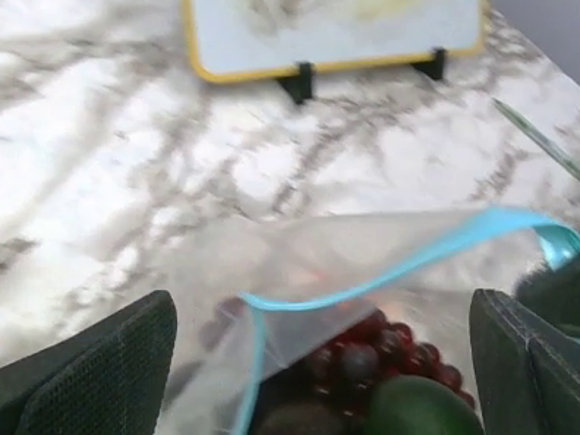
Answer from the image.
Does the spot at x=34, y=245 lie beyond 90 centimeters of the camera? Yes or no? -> No
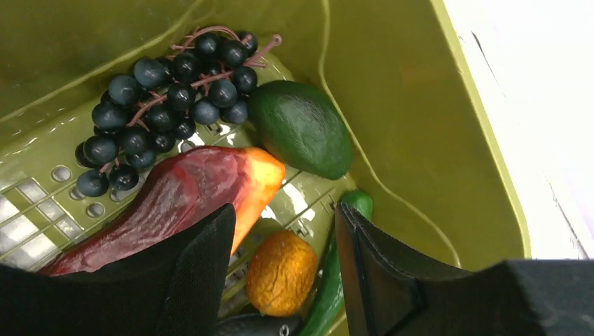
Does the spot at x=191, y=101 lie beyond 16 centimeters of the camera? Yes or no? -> Yes
